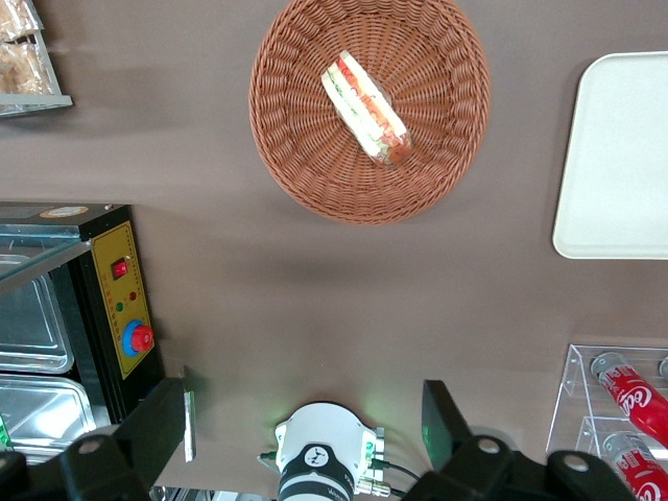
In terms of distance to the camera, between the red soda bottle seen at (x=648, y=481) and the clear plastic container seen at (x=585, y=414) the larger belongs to the clear plastic container.
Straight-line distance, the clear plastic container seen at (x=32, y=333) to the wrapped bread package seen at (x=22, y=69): 38.0 cm.
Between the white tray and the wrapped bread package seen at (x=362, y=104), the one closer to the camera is the wrapped bread package.
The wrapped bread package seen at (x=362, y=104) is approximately 5.3 cm in width.
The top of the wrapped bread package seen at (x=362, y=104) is 12.9 cm above the table.
